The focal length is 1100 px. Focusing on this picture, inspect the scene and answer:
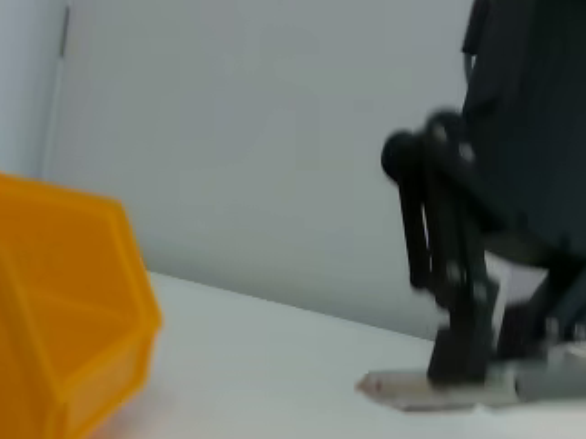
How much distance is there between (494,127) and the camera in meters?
0.375

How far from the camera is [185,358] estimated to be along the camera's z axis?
2.410 ft

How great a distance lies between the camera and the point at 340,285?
92.7 cm

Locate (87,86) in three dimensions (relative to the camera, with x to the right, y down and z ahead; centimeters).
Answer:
(-17.7, -11.6, 94.3)

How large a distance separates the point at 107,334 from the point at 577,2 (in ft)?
1.033

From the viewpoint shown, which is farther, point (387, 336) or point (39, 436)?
point (387, 336)

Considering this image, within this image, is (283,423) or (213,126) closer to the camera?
(283,423)

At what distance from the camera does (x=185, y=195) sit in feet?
3.085

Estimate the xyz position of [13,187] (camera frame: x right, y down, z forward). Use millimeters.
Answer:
(-155, -18, 602)

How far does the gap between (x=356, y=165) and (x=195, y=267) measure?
0.165m

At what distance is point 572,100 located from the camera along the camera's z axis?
15.20 inches

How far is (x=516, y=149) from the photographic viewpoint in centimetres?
37.4

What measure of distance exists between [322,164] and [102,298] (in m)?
0.351

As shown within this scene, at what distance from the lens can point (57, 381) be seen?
1.571 ft

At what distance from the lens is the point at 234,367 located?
73.7 centimetres

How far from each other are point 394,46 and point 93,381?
0.464 m

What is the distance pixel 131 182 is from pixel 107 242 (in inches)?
14.19

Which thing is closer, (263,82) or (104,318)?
(104,318)

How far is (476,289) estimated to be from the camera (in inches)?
14.46

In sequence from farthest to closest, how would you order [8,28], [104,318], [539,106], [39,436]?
[8,28], [104,318], [39,436], [539,106]

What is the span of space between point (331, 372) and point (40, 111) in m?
0.356

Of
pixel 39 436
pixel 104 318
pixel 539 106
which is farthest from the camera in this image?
pixel 104 318

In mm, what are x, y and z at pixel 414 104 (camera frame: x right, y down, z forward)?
(96, -92, 893)
